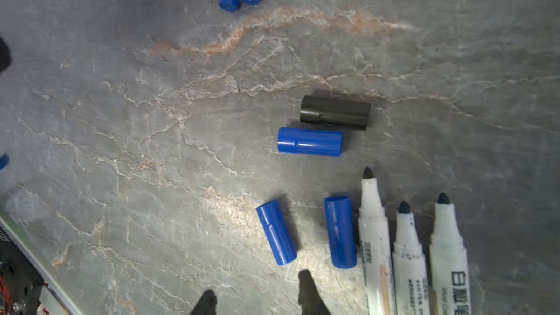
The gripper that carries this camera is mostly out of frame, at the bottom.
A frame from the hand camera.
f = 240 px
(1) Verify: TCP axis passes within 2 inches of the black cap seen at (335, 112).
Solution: no
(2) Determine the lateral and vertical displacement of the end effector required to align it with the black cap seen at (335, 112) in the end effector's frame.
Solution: right: 1.6 inches, then up: 2.2 inches
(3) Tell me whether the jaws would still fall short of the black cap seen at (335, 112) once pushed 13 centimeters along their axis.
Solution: no
